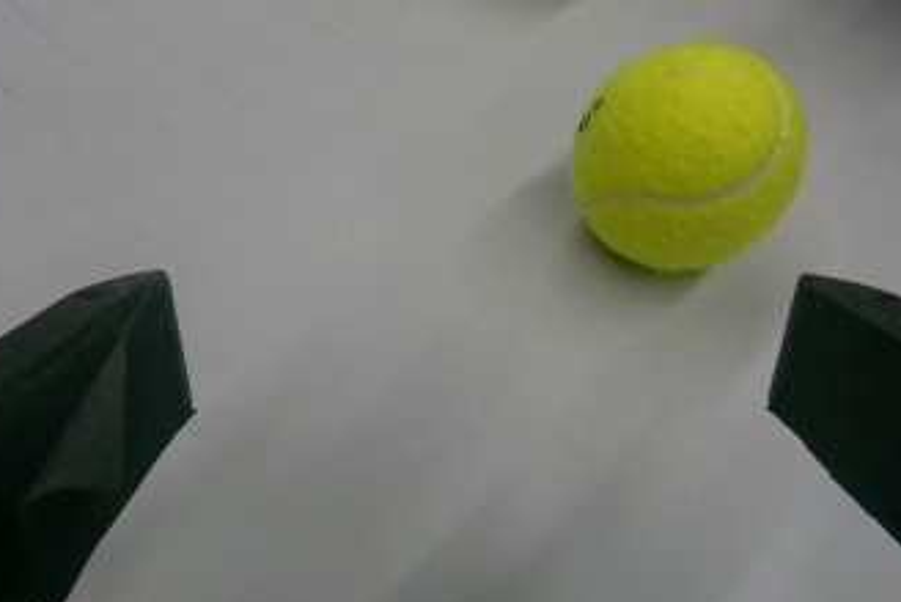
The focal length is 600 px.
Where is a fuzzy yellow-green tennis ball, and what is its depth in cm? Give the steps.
Location: (690, 138)
Opposite edges: (640, 59), (736, 251)
Size in the image = √((736 − 640)² + (251 − 59)²) = 215 px
Real size ≈ 6.0 cm
Distance = focal length × real size ÷ size in the image = 600 × 6.0 ÷ 215 = 16.7 cm
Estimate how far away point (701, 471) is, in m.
0.16
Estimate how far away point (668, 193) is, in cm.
16.0
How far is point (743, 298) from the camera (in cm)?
19.6
